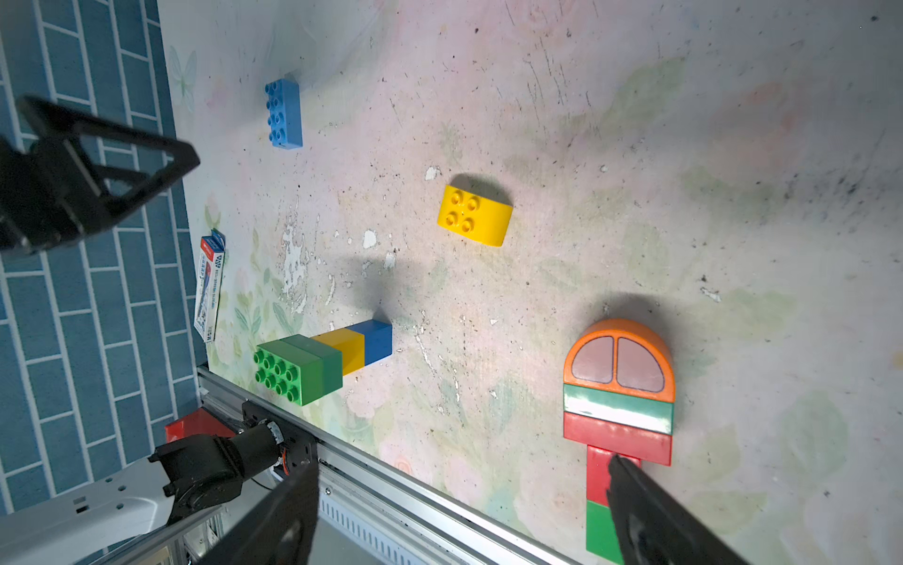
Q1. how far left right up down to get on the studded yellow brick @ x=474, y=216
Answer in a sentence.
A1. Relative to where the gripper currently aims, the studded yellow brick @ x=474, y=216 lies 13 mm right and 26 mm up.

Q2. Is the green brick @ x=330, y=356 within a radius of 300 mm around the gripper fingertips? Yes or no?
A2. yes

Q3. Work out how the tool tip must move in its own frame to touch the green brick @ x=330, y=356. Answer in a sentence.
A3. It's 105 mm left, 74 mm down and 151 mm forward in the gripper's frame.

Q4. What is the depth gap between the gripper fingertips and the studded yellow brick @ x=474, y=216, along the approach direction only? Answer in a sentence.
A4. The approach depth from the fingertips to the studded yellow brick @ x=474, y=216 is about 185 mm.

